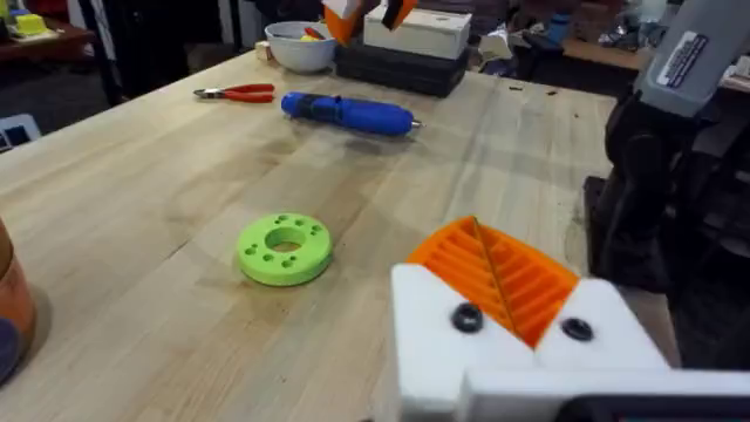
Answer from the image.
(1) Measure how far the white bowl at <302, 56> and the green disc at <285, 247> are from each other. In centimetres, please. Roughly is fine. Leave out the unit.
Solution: 52
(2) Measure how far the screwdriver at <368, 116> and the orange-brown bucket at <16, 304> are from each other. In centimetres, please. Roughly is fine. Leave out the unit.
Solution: 46
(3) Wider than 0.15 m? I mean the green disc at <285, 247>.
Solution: no
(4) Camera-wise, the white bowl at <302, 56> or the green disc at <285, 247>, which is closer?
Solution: green disc
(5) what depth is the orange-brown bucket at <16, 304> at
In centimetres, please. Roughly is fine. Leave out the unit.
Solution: 29
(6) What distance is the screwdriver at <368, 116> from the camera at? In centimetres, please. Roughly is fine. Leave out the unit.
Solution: 62
